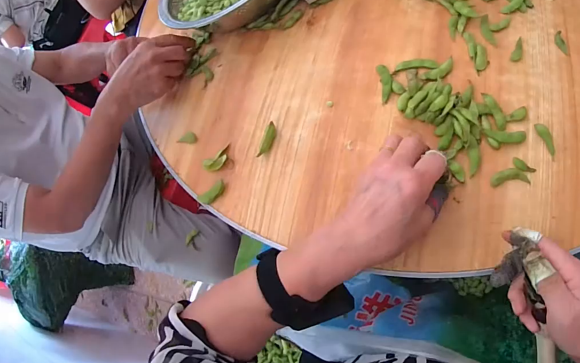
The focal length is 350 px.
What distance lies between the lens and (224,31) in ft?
1.691

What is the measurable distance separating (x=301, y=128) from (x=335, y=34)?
141mm

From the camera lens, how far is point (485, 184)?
0.324 meters

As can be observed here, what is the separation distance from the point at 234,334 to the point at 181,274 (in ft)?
1.461

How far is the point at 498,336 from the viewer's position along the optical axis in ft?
1.104

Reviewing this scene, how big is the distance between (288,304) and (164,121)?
0.357 m

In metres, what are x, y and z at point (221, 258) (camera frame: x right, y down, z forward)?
(-0.143, 0.149, 0.684)

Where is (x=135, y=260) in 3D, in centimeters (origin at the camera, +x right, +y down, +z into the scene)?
(-36.1, 16.9, 73.3)

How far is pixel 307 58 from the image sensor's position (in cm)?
44.7

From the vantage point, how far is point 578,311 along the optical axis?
18.7cm

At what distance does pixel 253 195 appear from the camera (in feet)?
1.390

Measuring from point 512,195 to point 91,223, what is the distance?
2.726ft

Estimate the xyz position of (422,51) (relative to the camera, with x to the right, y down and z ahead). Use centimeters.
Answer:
(15.4, -16.1, 38.8)

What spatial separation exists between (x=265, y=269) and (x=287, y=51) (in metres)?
0.297

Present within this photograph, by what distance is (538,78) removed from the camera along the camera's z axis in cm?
32.4

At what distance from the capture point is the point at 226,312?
0.294 m

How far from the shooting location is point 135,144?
842 millimetres
